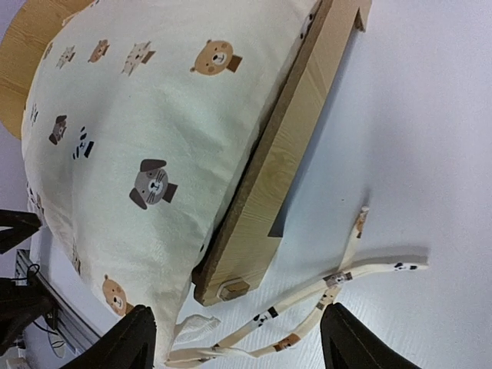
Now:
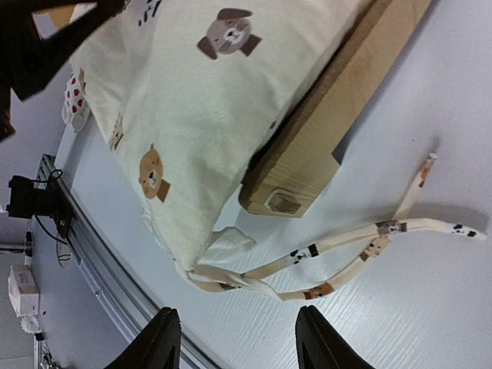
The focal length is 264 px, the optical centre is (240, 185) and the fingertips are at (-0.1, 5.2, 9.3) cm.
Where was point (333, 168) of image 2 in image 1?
[274, 244]
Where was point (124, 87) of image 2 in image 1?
[74, 215]
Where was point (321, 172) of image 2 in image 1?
[263, 252]
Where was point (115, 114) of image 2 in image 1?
[71, 239]
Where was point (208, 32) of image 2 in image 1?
[136, 184]
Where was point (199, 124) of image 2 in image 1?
[146, 261]
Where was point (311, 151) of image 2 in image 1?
[247, 246]
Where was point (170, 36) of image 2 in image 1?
[106, 184]
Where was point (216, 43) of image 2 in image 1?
[143, 194]
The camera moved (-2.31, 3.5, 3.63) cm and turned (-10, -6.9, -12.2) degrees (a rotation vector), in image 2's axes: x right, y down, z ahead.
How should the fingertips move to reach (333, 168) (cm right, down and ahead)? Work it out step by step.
In image 1: (274, 244)
Lens distortion: small
With the camera's turn undone = (274, 244) rotated by (10, 6.9, 12.2) degrees = (297, 207)
Shift in y = 207 - 168 = 39 px
Pixels from centre = 207 - 185 = 22 px
Depth = (focal length * move down - pixels from centre * move ahead) / shift = (264 * 3.5 - 22 * 3.63) / 39 = (924 - 79.86) / 39 = 844.14 / 39 = 21.6 cm
Right of the camera ≈ 7.9 cm
Down from the camera ≈ -1.4 cm
Offset = (right, down, depth) - fingertips = (7.9, -1.4, 21.6) - (-0.1, 5.2, 9.3) = (8.0, -6.6, 12.3) cm
If I closed now, would that point be between the fingertips? no
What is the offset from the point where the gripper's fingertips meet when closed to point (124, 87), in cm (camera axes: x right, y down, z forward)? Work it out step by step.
In image 1: (74, 215)
Lens distortion: too large to triangulate
Estimated depth ≈ 17.7 cm
Right of the camera ≈ -8.8 cm
Down from the camera ≈ -7.4 cm
Offset = (right, down, depth) - fingertips = (-8.8, -7.4, 17.7) - (-0.1, 5.2, 9.3) = (-8.7, -12.6, 8.4) cm
If I closed now, would that point be between the fingertips? no
